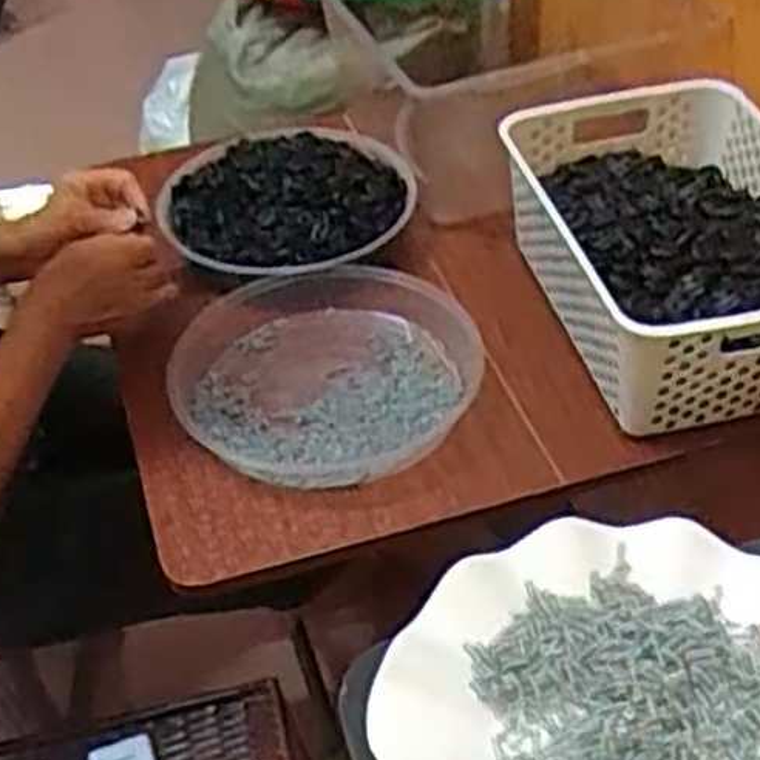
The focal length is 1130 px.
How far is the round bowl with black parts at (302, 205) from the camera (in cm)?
100.6
